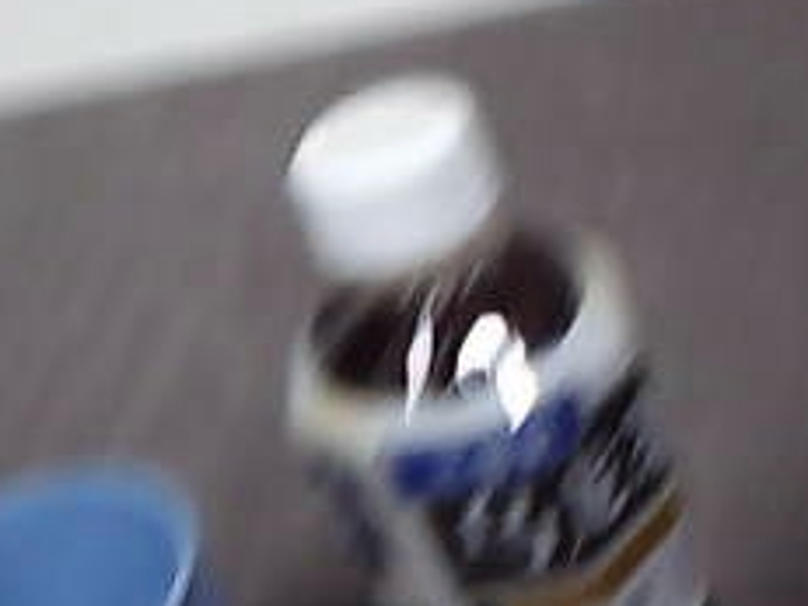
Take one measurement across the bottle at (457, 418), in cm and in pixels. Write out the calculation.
True size: about 5.7 cm
Endpoints: (308, 458), (647, 369)
Size in pixels = sqrt((647 - 308)^2 + (458 - 369)^2) = 350 px
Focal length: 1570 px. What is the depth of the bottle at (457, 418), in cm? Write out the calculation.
Depth = focal length * true size / size in pixels = 1570 * 5.7 / 350 = 25.6 cm
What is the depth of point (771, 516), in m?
0.447
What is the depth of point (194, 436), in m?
0.558
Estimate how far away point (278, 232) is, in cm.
65.7
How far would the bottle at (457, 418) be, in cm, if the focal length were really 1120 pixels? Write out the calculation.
Depth = focal length * true size / size in pixels = 1120 * 5.7 / 350 = 18.2 cm
